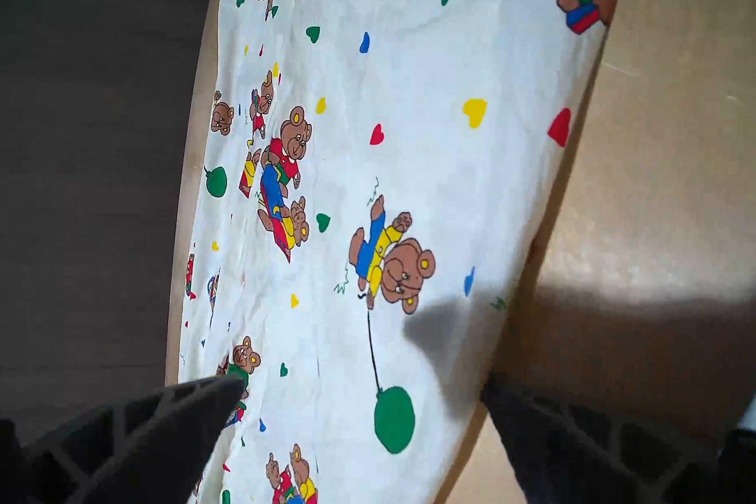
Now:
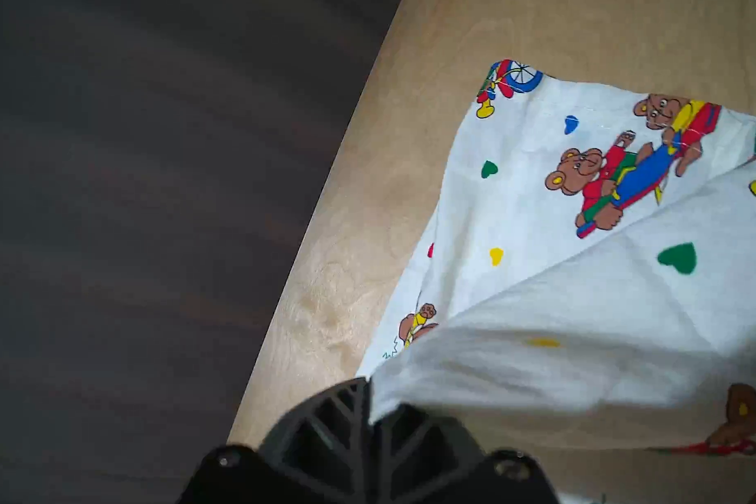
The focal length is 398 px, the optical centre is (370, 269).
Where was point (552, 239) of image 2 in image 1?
[256, 27]
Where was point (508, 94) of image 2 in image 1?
out of view
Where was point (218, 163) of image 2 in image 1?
[155, 75]
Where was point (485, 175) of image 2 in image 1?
[237, 4]
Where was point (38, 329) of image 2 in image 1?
[38, 244]
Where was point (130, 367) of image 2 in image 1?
[121, 265]
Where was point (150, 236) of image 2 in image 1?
[112, 148]
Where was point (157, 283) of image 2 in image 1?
[127, 189]
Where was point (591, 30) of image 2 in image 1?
out of view
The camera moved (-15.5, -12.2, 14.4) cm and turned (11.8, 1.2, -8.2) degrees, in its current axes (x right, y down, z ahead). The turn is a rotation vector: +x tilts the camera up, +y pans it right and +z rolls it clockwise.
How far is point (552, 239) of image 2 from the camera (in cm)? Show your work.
Same point in image 1: (256, 27)
Lens distortion: too large to triangulate
Depth by eye ≈ 18.0 cm
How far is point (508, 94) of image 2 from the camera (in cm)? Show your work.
Same point in image 1: out of view, so can't triangulate
Depth by eye ≈ 20.0 cm
